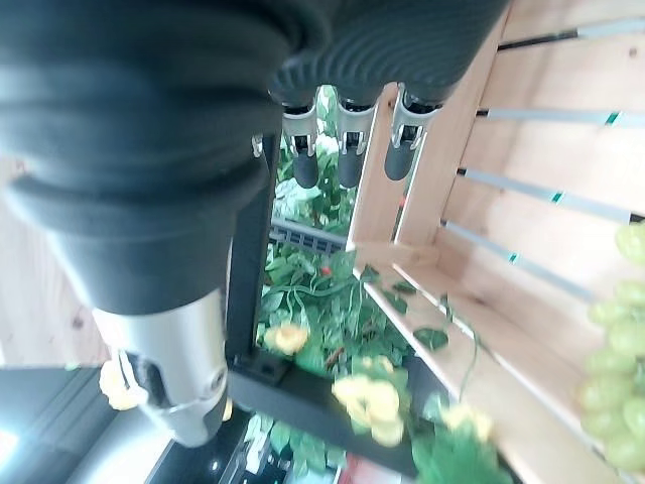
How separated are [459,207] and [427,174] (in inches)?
2.31

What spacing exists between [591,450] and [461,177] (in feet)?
1.015

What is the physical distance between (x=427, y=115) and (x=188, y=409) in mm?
132

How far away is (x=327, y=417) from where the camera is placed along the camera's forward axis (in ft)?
0.634

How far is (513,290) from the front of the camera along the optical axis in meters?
0.325

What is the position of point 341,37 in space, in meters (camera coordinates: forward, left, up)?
(0.065, -0.007, 0.045)

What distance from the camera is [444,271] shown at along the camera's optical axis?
0.418 meters

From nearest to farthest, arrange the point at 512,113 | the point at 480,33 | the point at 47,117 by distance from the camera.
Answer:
the point at 47,117, the point at 480,33, the point at 512,113

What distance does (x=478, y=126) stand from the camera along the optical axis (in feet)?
1.220

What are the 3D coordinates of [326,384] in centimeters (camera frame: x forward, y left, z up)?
(21.4, -1.3, -8.6)

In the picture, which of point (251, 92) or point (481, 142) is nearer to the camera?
point (251, 92)

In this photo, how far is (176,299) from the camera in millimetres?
62

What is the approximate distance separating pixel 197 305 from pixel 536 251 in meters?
0.338

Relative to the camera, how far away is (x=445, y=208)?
0.422 meters

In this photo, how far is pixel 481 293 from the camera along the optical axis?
1.187ft

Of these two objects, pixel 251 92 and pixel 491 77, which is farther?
pixel 491 77

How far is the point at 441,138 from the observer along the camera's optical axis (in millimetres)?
369

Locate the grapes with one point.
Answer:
[619, 400]
